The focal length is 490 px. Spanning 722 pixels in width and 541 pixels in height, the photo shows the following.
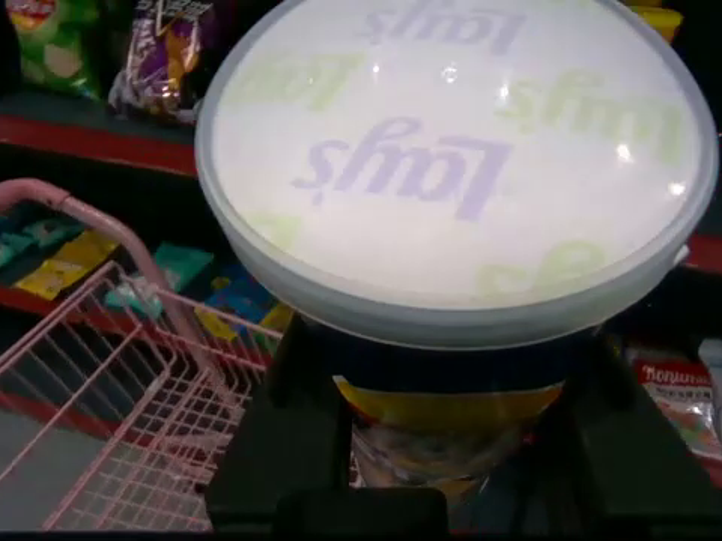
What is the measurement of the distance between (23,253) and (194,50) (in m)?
0.747

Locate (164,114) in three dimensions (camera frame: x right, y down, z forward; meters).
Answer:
(-0.295, -0.235, 0.769)

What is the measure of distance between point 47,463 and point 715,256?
149.0 cm

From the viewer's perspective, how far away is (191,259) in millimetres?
1142

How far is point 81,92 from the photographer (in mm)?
870

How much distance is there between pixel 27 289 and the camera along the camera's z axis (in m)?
1.084

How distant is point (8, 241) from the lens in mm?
1201

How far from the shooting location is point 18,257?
1168mm

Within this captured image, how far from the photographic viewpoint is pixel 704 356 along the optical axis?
854 millimetres

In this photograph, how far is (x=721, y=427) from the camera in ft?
2.568

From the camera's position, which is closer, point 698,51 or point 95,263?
point 698,51

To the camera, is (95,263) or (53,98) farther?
(95,263)

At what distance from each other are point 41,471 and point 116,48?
1035 millimetres

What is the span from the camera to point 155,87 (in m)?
0.763

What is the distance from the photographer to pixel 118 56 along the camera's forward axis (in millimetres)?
871

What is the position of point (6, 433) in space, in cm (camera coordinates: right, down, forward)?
(-95.4, 44.4, 139.1)

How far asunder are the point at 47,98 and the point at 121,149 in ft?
0.701

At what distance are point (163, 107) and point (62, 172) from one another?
2.126ft

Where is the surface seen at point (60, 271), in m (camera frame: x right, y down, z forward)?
(-0.648, 0.003, 1.114)

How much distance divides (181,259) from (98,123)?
1.298ft
